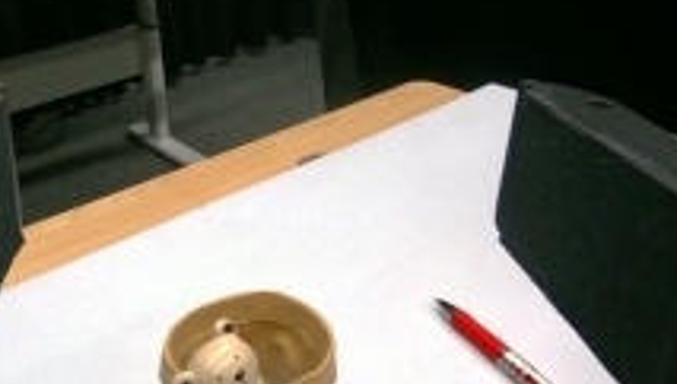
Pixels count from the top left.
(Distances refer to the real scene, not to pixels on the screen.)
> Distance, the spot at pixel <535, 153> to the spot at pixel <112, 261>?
Approximately 421mm.
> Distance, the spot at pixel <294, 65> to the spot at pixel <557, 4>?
Approximately 1597mm.
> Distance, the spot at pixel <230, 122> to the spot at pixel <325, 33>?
Approximately 607mm.
